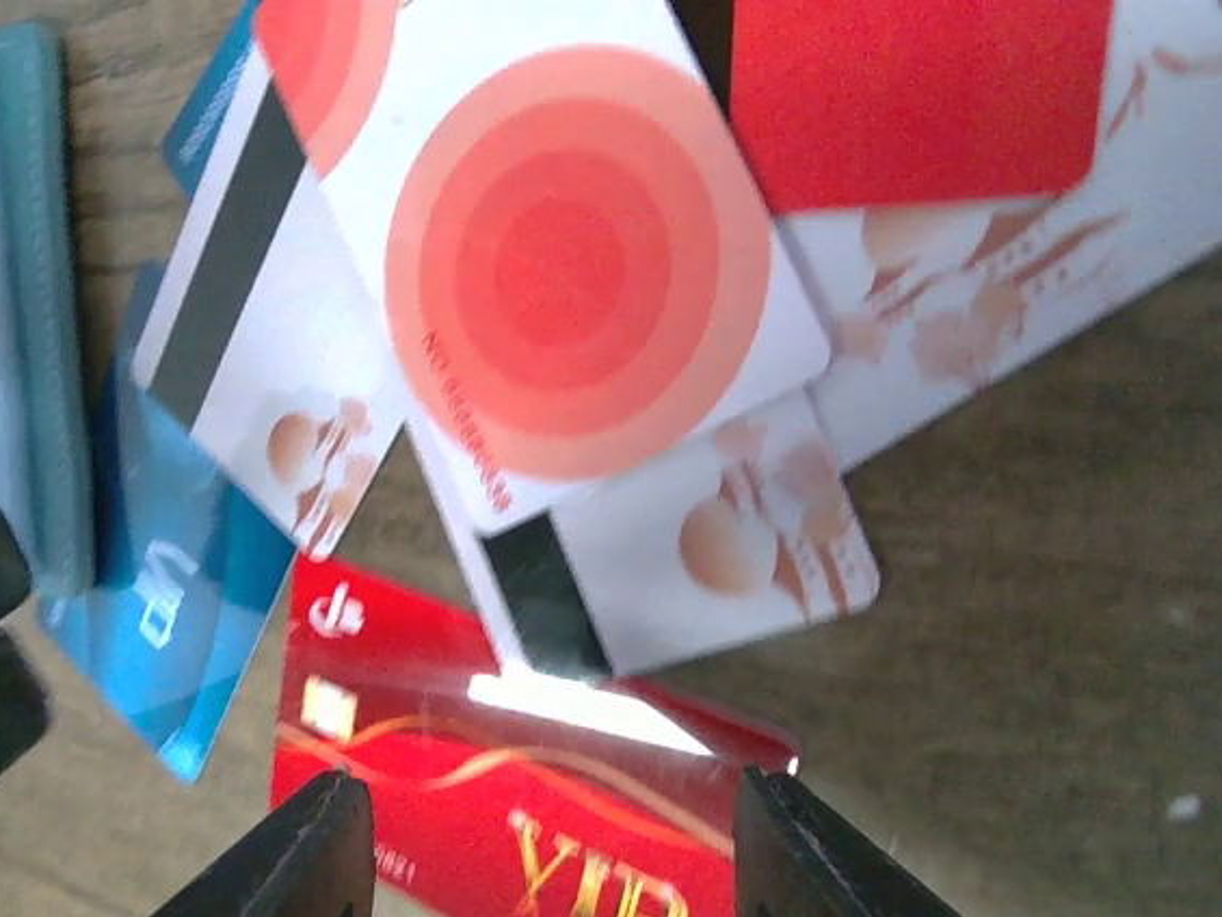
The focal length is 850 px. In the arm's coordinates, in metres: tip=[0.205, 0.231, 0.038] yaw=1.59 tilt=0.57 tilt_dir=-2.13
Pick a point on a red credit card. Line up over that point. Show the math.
Red credit card: pixel (554, 812)
Going straight down, the gripper lands at: (638, 743)
Offset right in the picture ~ -0.013 m
Offset up in the picture ~ -0.014 m
Picture right, in the arm's axes = (cos(yaw), sin(yaw)) = (cos(1.59), sin(1.59)) = (-0.019, 1.000)
Picture up, in the arm's axes = (-sin(yaw), cos(yaw)) = (-1.000, -0.019)
Move = offset right * picture right + offset up * picture up = -0.013 * (-0.019, 1.000) + (-0.014) * (-1.000, -0.019) = (0.014, -0.013) m
New position = tip + move = (0.205, 0.231) + (0.014, -0.013) = (0.219, 0.218) m
Distance to move = sqrt(0.014**2 + (-0.013)**2) = 0.019 m
Lined up already (within 0.02 m)? 0.019 < 0.02, so yes
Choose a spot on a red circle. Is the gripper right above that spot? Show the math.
Red circle: pixel (578, 260)
Going straight down, the gripper lands at: (638, 743)
Offset right in the picture ~ -0.007 m
Offset up in the picture ~ 0.065 m
Picture right, in the arm's axes = (cos(yaw), sin(yaw)) = (cos(1.59), sin(1.59)) = (-0.019, 1.000)
Picture up, in the arm's axes = (-sin(yaw), cos(yaw)) = (-1.000, -0.019)
Move = offset right * picture right + offset up * picture up = -0.007 * (-0.019, 1.000) + 0.065 * (-1.000, -0.019) = (-0.065, -0.008) m
New position = tip + move = (0.205, 0.231) + (-0.065, -0.008) = (0.140, 0.223) m
Distance to move = sqrt((-0.065)**2 + (-0.008)**2) = 0.065 m
Lined up (within 0.02 m)? 0.065 >= 0.02, so no
